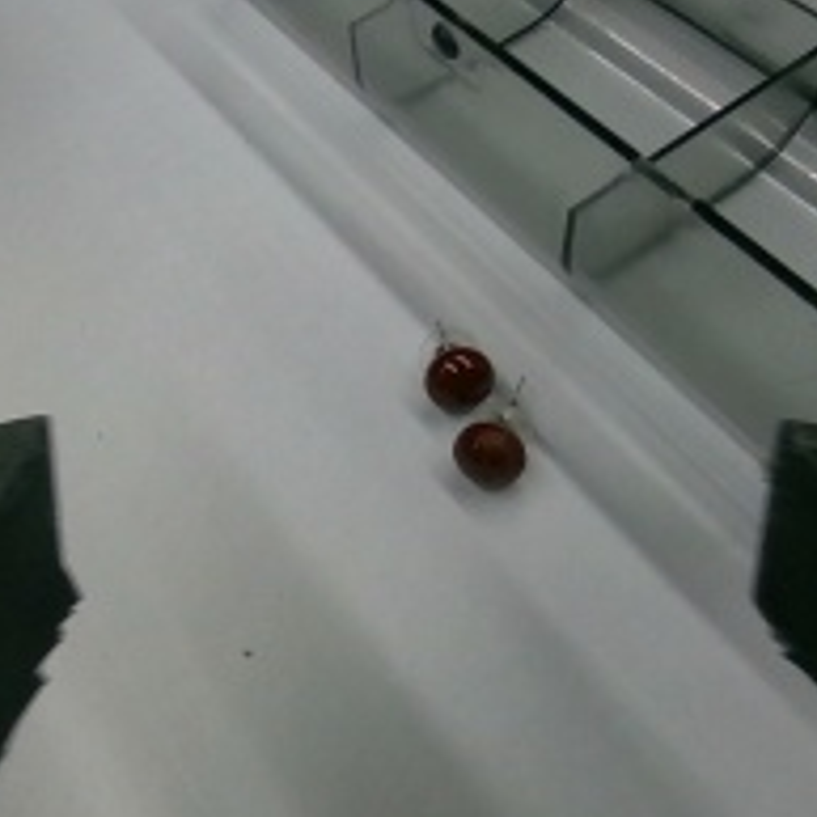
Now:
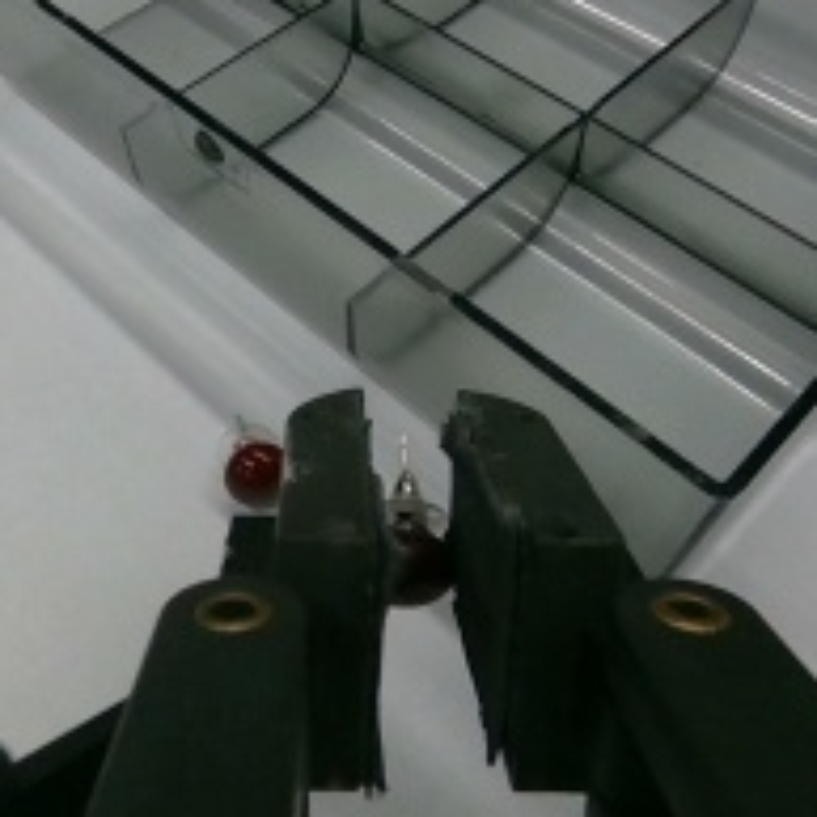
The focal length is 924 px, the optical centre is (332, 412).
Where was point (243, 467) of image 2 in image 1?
[445, 371]
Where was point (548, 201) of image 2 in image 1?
[786, 126]
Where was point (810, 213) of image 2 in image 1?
out of view
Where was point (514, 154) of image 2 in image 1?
[752, 75]
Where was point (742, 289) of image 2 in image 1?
out of view
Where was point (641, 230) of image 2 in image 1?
out of view
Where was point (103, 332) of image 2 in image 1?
[311, 230]
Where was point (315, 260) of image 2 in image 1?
[541, 164]
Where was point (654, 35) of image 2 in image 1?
out of view
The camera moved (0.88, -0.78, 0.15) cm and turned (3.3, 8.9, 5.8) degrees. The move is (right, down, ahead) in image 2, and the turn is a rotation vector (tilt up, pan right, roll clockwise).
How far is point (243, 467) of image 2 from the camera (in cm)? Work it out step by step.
In image 1: (445, 371)
Lens distortion: small
Without the rotation = (445, 371) rotated by (-3.3, -8.9, -5.8) degrees = (299, 420)
Shift in x = 299 - 243 = 56 px
Pixels from centre = 299 - 332 = -33 px
Depth = (focal length * move right - pixels from centre * move ahead) / shift = (924 * 0.88 - (-33) * 0.15) / 56 = (813.12 - (-4.95)) / 56 = 818.07 / 56 = 14.6 cm
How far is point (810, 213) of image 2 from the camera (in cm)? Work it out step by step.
In image 1: out of view, so can't triangulate
Estimated depth ≈ 18.4 cm
